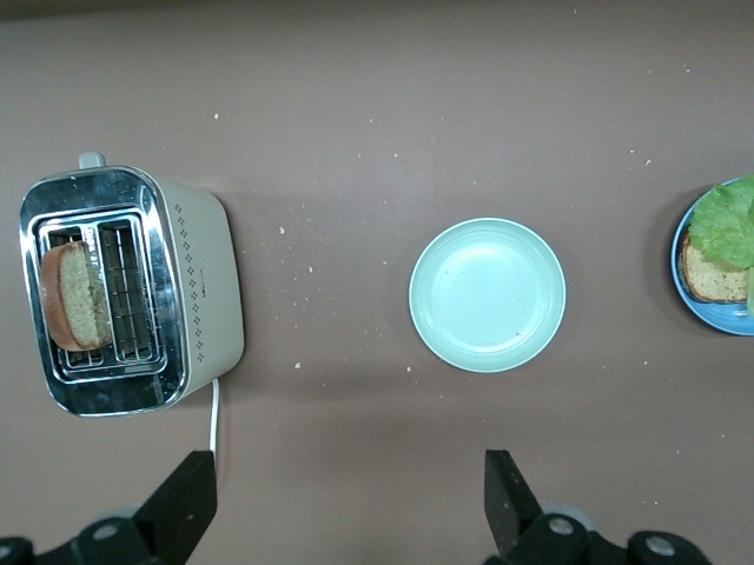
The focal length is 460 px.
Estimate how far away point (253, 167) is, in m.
0.611
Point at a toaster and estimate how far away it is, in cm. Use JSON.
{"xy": [202, 283], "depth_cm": 50.0}
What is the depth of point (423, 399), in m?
0.618
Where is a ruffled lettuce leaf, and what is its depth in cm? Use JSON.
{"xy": [726, 221], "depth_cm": 54.8}
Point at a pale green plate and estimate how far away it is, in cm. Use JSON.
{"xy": [485, 294], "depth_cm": 59.8}
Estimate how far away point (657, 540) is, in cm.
9.6
